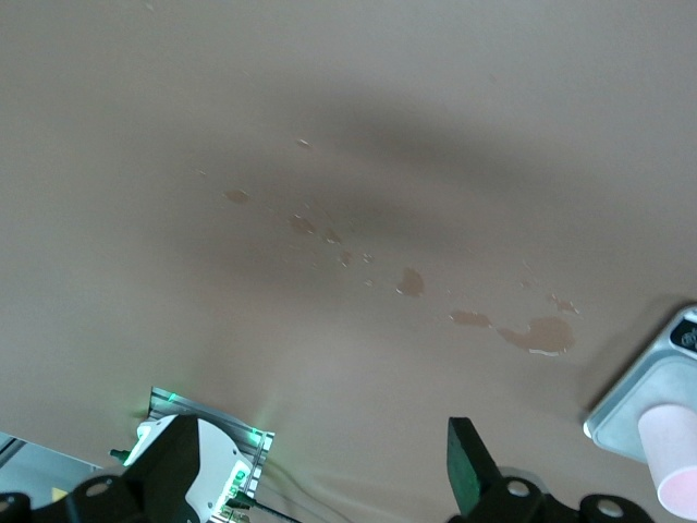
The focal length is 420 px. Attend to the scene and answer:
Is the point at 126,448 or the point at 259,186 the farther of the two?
the point at 126,448

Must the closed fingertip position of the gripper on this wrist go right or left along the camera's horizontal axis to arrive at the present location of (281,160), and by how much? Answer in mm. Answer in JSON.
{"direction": "left", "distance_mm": 60}

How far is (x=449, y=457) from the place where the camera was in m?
0.14

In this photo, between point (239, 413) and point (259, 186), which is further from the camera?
point (239, 413)

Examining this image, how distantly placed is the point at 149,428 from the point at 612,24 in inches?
28.86

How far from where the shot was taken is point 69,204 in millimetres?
496

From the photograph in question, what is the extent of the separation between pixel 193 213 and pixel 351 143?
7.81 inches

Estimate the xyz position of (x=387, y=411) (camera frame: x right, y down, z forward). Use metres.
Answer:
(0.048, 0.197, 0.571)

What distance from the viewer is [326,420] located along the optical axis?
1.974ft

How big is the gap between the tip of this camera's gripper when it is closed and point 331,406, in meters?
0.44

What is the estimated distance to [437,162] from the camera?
399mm

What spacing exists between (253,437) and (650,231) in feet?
1.92

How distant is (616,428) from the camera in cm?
47.1

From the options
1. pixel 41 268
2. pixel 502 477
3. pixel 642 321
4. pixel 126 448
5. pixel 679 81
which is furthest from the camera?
pixel 126 448

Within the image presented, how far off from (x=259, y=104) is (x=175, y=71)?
0.09 m

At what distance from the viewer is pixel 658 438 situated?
419 mm

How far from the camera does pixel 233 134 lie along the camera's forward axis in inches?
16.51

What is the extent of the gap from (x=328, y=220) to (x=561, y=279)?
9.83 inches

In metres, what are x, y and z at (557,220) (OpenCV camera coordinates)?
(0.198, -0.044, 0.406)

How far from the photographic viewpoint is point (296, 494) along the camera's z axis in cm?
70.6

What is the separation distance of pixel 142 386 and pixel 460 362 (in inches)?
18.57

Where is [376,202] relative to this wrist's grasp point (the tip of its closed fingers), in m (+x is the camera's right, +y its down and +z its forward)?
(0.035, -0.127, 0.264)

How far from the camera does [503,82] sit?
35.6cm

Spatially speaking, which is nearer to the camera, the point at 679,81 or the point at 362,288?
the point at 679,81

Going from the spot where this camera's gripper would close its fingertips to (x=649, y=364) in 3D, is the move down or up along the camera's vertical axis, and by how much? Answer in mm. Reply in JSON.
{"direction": "down", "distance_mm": 41}

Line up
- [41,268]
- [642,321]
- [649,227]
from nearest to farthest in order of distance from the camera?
[649,227]
[642,321]
[41,268]

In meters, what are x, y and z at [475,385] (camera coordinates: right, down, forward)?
(0.153, 0.148, 0.523)
